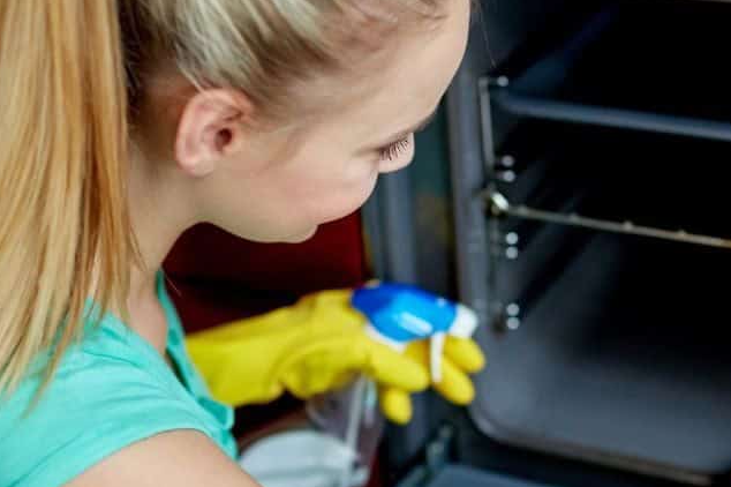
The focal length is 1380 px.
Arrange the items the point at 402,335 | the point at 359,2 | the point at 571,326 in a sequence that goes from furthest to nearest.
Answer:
the point at 571,326 → the point at 402,335 → the point at 359,2

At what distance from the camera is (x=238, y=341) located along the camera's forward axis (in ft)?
4.43

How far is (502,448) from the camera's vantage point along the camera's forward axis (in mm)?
1335

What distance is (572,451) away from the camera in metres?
1.29

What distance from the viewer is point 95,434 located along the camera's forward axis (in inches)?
31.3

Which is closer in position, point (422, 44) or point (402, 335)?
point (422, 44)

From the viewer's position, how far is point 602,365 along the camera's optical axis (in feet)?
4.80

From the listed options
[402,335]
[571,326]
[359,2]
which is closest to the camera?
[359,2]

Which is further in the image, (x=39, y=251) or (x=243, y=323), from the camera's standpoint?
(x=243, y=323)

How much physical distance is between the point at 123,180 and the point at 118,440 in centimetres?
15

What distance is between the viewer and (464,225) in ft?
4.14

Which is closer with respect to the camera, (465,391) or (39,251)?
(39,251)

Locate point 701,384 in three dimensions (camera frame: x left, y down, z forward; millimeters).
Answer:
(-353, 148, 1427)

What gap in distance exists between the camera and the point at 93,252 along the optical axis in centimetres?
82

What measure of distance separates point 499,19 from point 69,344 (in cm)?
59

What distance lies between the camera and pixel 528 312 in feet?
4.80

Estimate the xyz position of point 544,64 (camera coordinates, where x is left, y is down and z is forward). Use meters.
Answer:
(-0.17, -0.17, 1.31)

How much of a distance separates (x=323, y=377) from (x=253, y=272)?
0.14m

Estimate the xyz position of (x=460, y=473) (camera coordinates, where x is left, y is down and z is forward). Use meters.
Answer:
(-0.09, 0.23, 1.35)

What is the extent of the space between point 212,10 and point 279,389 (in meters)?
0.67

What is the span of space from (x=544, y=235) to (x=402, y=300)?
10.9 inches

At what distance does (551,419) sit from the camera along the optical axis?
1368 millimetres

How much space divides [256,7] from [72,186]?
15 centimetres
